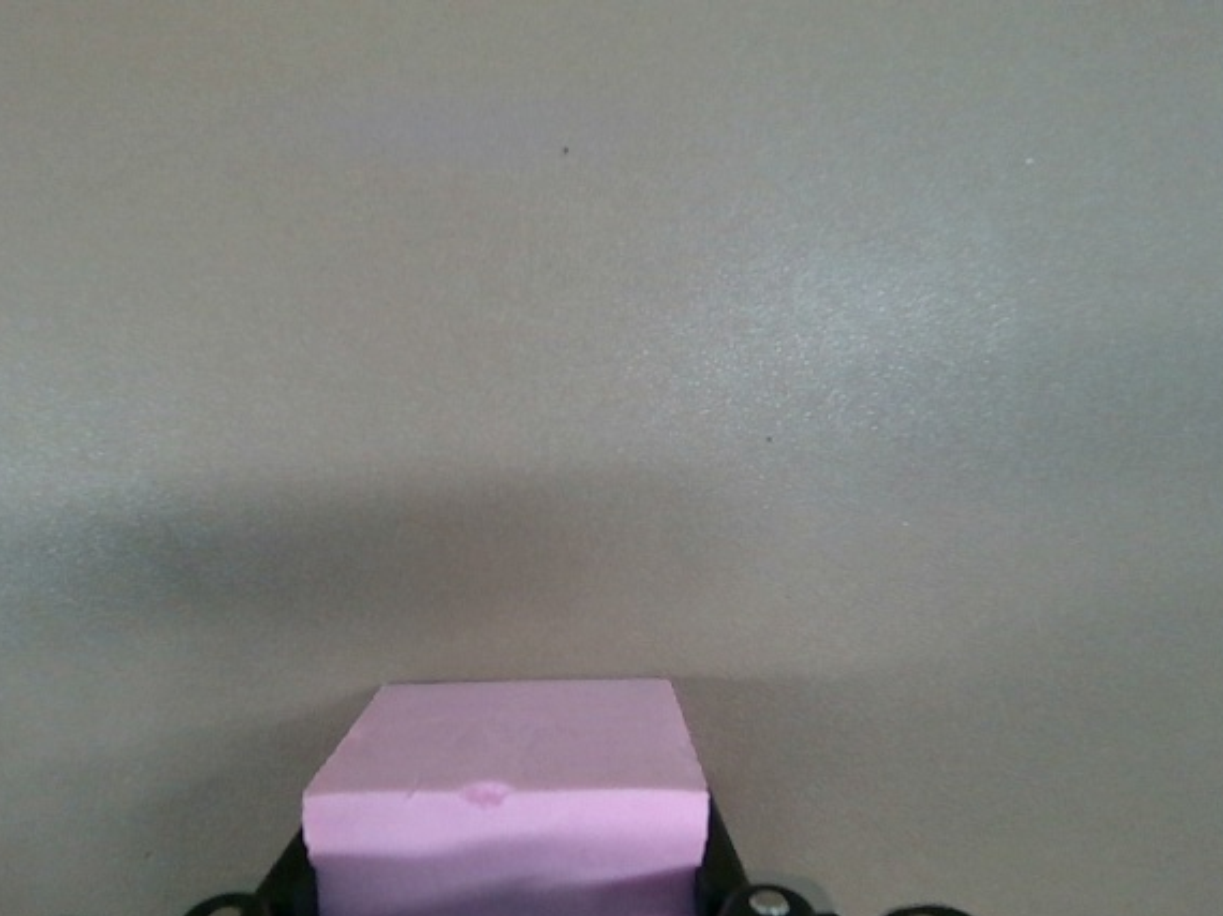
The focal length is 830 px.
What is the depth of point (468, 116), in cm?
17.3
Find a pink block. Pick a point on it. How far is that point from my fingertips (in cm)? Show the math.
Where the fingertips would meet: pixel (518, 820), depth ≈ 16.4 cm
Pink block: pixel (505, 831), depth ≈ 12.2 cm
Ahead = object depth - fingertip depth = 12.2 - 16.4 = -4.2 cm
Right of the fingertips ≈ 0.1 cm
Down from the fingertips ≈ -1.4 cm
Distance = sqrt(ahead^2 + right^2 + down^2) = sqrt((-4.2)^2 + 0.1^2 + (-1.4)^2) = 4.4 cm
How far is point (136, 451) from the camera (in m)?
0.18
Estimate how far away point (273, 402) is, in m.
0.18
